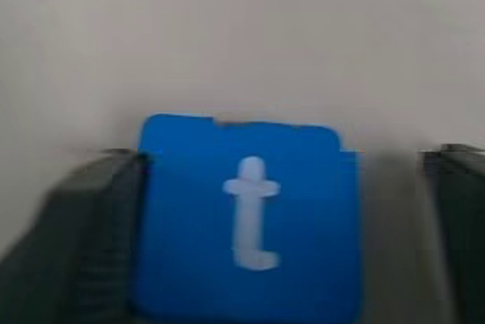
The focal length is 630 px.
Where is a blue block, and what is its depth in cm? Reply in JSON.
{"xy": [248, 248], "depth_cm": 9.2}
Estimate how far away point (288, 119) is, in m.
0.106
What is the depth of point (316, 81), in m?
0.111
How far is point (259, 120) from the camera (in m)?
0.105
